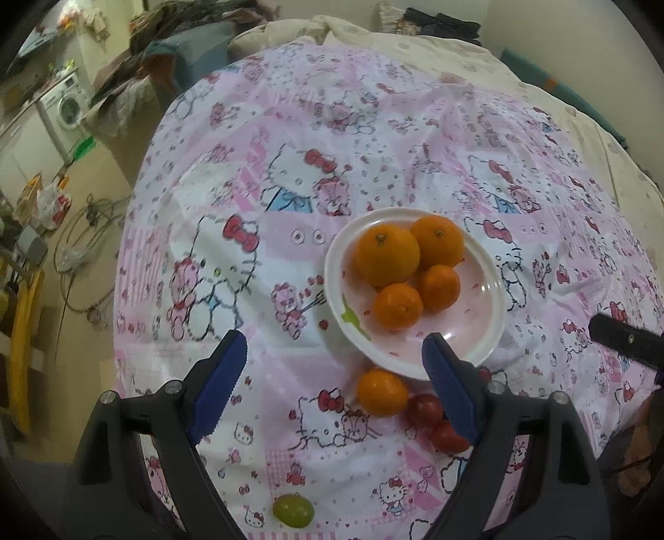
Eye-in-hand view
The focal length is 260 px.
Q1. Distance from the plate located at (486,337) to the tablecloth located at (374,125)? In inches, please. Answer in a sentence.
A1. The tablecloth located at (374,125) and the plate located at (486,337) sit about 14.6 inches from each other.

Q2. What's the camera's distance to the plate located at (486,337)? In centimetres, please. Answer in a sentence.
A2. The plate located at (486,337) appears at a camera distance of 21.2 centimetres.

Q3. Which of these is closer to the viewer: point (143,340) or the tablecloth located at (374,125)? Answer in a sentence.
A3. Comparing point (143,340) and the tablecloth located at (374,125), the smaller distance from the camera belongs to point (143,340).

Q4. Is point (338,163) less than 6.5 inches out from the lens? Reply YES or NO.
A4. NO.

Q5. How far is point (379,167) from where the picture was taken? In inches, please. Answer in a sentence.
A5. In this image, the depth of point (379,167) is roughly 12.9 inches.

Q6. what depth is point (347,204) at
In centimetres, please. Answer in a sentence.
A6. Relative to the camera, point (347,204) sits at a depth of 29.7 centimetres.

